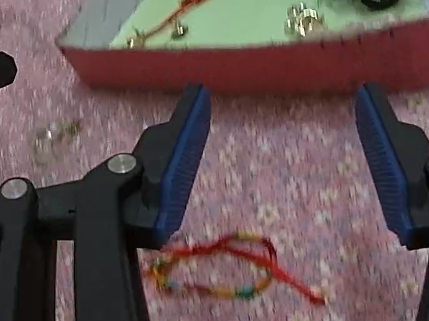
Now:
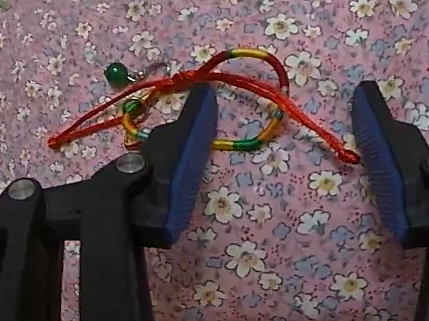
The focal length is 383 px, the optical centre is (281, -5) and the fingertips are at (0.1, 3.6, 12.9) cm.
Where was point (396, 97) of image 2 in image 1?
[353, 260]
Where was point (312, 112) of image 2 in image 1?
[289, 272]
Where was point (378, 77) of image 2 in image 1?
[340, 245]
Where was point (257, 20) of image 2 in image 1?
[250, 208]
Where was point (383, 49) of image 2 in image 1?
[343, 227]
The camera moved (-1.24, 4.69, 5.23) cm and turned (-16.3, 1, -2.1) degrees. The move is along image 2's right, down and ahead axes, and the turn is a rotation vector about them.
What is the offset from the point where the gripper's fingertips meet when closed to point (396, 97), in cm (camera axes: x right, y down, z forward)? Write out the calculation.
Same point in image 1: (353, 260)
Lens distortion: too large to triangulate
Depth by eye ≈ 11.6 cm
Right of the camera ≈ 3.7 cm
Down from the camera ≈ 3.3 cm
Offset = (right, down, depth) − fingertips = (3.7, 3.3, 11.6) − (0.1, 3.6, 12.9) = (3.6, -0.3, -1.3) cm
Would closing now pinch that exact spot? maybe
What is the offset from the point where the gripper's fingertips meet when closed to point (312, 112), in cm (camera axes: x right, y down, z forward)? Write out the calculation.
Same point in image 1: (289, 272)
Lens distortion: large, but it mostly cancels out here
Corrected for the turn = (289, 272) rotated by (16.3, -1, 2.1) degrees = (275, 131)
Disparity in x = 275 − 312 = -37 px
Pixels from centre = 275 − 281 = -6 px
Depth = (focal length × move right − pixels from centre × move ahead) ÷ disparity = (383 × (-1.24) − (-6) × 5.23) ÷ (-37) = (-474.92 − (-31.38)) ÷ (-37) = -443.54 ÷ (-37) = 12.0 cm
Right of the camera = (x − centre x) × depth ÷ focal length = (312 − 281) × 12.0 ÷ 383 = 1.0 cm
Down from the camera = (y − centre y) × depth ÷ focal length = (112 − (-5)) × 12.0 ÷ 383 = 3.7 cm
Offset = (right, down, depth) − fingertips = (1.0, 3.7, 12.0) − (0.1, 3.6, 12.9) = (0.9, 0.1, -0.9) cm
Would closing now pinch that exact spot? yes
